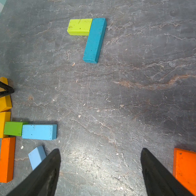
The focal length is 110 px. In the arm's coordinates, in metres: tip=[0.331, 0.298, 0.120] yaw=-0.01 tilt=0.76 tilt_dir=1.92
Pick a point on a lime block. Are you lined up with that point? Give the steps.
Lime block: pixel (79, 27)
Where the gripper would land if lowered vertically: (120, 140)
Offset right in the picture ≈ -0.082 m
Offset up in the picture ≈ 0.224 m
Picture right, in the arm's axes = (cos(yaw), sin(yaw)) = (cos(-0.01), sin(-0.01)) = (1.000, -0.010)
Picture up, in the arm's axes = (-sin(yaw), cos(yaw)) = (0.010, 1.000)
Move = offset right * picture right + offset up * picture up = -0.082 * (1.000, -0.010) + 0.224 * (0.010, 1.000) = (-0.080, 0.225) m
New position = tip + move = (0.331, 0.298) + (-0.080, 0.225) = (0.251, 0.523) m
Length of the move = sqrt((-0.080)^2 + 0.225^2) = 0.239 m
Lined up (within 0.02 m)? 0.239 >= 0.02, so no
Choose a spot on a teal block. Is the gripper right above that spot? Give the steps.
Teal block: pixel (94, 40)
Where the gripper would land if lowered vertically: (120, 140)
Offset right in the picture ≈ -0.046 m
Offset up in the picture ≈ 0.184 m
Picture right, in the arm's axes = (cos(yaw), sin(yaw)) = (cos(-0.01), sin(-0.01)) = (1.000, -0.010)
Picture up, in the arm's axes = (-sin(yaw), cos(yaw)) = (0.010, 1.000)
Move = offset right * picture right + offset up * picture up = -0.046 * (1.000, -0.010) + 0.184 * (0.010, 1.000) = (-0.044, 0.184) m
New position = tip + move = (0.331, 0.298) + (-0.044, 0.184) = (0.287, 0.482) m
Length of the move = sqrt((-0.044)^2 + 0.184^2) = 0.189 m
Lined up (within 0.02 m)? 0.189 >= 0.02, so no
